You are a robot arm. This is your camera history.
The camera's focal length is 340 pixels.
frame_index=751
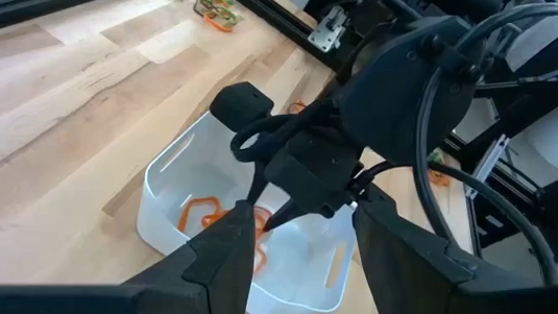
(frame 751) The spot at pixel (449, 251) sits 71 millimeters from the camera.
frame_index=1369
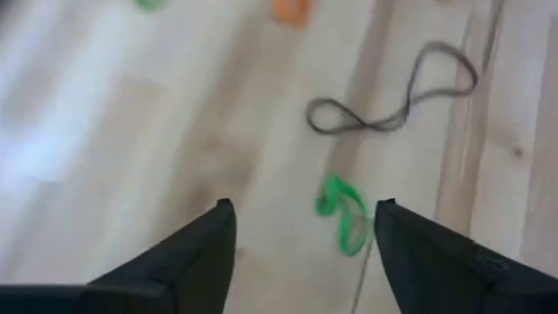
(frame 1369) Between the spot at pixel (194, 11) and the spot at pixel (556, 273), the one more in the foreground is the spot at pixel (556, 273).
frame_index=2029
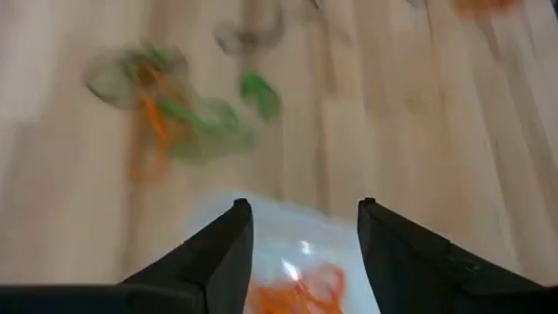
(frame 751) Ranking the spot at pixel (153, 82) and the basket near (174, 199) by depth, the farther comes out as the spot at pixel (153, 82).
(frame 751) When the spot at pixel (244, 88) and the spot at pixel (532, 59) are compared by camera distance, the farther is the spot at pixel (532, 59).
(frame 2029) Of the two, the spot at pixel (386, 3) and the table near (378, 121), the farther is the spot at pixel (386, 3).
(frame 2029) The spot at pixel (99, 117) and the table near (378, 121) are 268 millimeters apart.
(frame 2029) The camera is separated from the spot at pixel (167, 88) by 326 millimeters.
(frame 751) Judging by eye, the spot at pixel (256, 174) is 292 millimeters from the camera.
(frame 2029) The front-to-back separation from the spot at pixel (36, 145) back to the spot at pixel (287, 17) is 85 millimeters.
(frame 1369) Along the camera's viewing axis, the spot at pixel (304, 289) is 209 millimeters out.
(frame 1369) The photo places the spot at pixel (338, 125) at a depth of 238 millimeters.
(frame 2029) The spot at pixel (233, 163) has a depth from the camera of 310 millimeters.
